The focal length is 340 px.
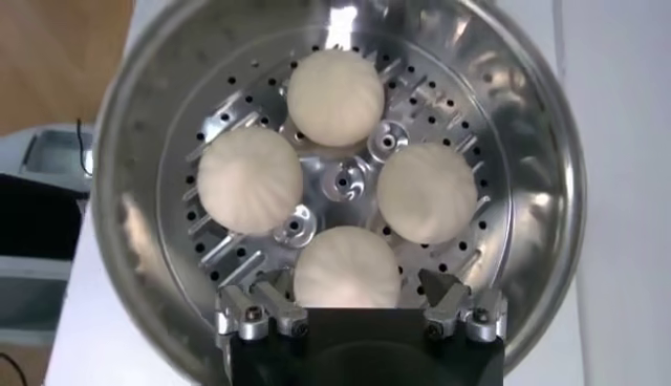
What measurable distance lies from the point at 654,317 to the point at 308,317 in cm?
47.8

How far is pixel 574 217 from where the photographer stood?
207mm

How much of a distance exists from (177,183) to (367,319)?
18.3 cm

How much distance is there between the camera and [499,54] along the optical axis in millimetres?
240

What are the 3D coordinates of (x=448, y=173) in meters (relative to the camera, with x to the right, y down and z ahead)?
(0.073, -0.014, 0.229)

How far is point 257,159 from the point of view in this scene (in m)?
0.23

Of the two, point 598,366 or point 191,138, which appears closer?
point 191,138

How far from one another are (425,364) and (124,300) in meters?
0.15

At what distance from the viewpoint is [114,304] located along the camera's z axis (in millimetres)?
377

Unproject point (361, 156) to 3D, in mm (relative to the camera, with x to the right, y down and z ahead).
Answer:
(18, -31, 280)

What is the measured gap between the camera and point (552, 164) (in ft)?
0.72

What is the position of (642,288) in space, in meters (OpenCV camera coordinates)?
(0.372, 0.116, 0.418)

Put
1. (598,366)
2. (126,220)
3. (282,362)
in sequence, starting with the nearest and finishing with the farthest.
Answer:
1. (282,362)
2. (126,220)
3. (598,366)

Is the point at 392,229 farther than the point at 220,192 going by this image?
Yes

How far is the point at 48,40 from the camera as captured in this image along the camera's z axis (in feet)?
3.83

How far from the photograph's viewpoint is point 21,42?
115.4 centimetres

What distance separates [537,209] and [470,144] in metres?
0.08

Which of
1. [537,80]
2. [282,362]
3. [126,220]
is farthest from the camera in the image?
[537,80]

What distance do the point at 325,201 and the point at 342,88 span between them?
0.283 ft

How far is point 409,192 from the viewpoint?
0.780ft

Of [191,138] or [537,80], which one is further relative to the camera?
[191,138]

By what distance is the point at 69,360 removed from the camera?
36.2 centimetres

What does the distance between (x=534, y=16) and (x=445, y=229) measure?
18.00 inches
